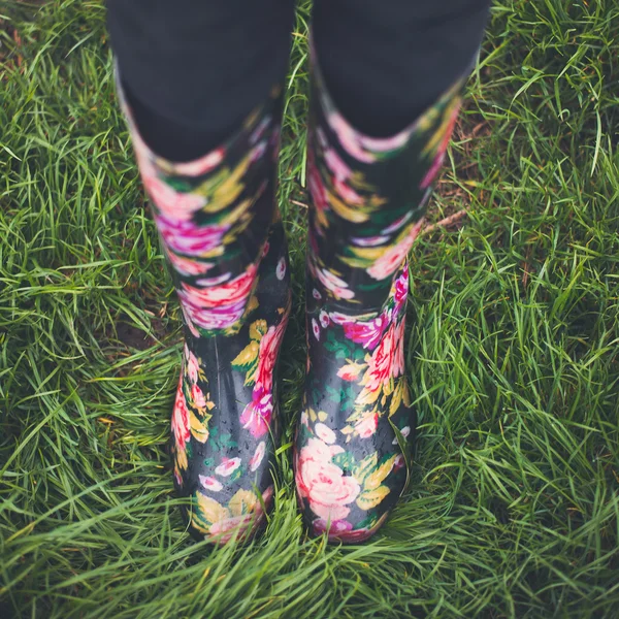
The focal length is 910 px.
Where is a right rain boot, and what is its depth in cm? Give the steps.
Position in the image: (360, 311)
Edges: (315, 63), (344, 542)
Span in pixels = √((344 - 315)² + (542 - 63)²) = 480 px
Physical span ≈ 36.0 cm
Depth = focal length · physical span / span in pixels = 910 · 36.0 / 480 = 68.2 cm
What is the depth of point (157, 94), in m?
0.506
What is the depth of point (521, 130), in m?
0.941
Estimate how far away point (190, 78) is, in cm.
50.0
